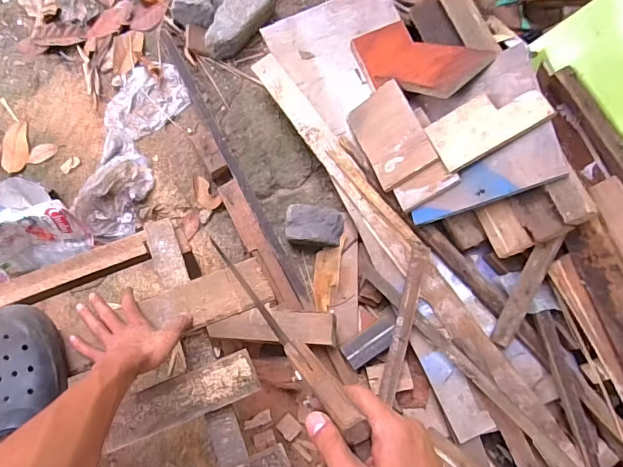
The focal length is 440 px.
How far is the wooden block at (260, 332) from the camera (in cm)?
84.9
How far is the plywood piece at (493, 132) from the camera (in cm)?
75.2
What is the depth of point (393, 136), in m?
0.826
